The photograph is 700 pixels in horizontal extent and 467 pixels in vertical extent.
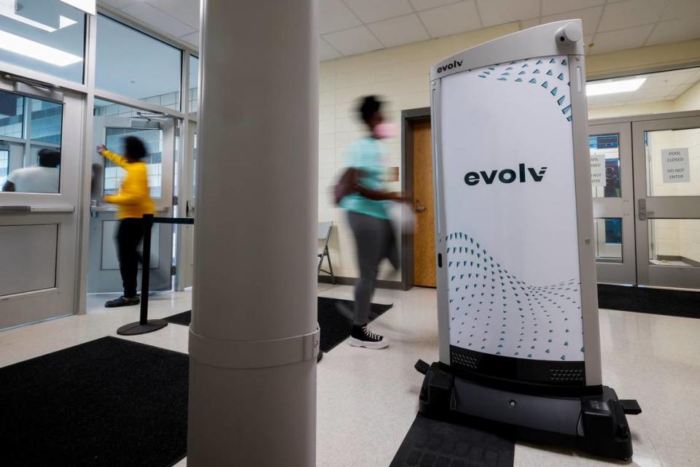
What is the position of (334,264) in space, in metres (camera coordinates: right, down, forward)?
(-0.20, 0.40, 4.57)

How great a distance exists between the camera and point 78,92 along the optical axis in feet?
9.81

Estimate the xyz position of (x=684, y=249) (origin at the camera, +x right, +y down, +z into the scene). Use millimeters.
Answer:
(4378, 205, 4598)

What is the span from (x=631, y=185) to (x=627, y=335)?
2.68 m

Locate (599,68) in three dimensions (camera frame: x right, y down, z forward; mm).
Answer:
(3175, -2106, 4477)

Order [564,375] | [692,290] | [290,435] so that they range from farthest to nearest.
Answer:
[692,290] > [564,375] > [290,435]

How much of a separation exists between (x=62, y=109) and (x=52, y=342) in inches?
74.9

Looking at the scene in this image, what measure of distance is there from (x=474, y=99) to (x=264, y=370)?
1379mm

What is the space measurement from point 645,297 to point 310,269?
438 cm

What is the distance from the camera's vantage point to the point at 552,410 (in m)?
1.29

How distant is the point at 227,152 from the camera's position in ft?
1.90

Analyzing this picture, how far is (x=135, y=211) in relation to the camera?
3334 mm

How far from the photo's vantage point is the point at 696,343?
231 centimetres

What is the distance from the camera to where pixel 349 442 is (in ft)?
4.32

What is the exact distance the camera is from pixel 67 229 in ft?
9.71

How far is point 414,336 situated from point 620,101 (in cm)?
550

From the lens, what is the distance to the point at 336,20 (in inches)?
146

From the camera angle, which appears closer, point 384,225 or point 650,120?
point 384,225

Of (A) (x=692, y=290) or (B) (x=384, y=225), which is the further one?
(A) (x=692, y=290)

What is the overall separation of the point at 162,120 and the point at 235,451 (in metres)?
4.14

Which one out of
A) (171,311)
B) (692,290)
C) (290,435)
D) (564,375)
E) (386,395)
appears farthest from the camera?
(692,290)

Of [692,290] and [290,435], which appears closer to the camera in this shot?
[290,435]

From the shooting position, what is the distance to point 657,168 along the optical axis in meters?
4.26
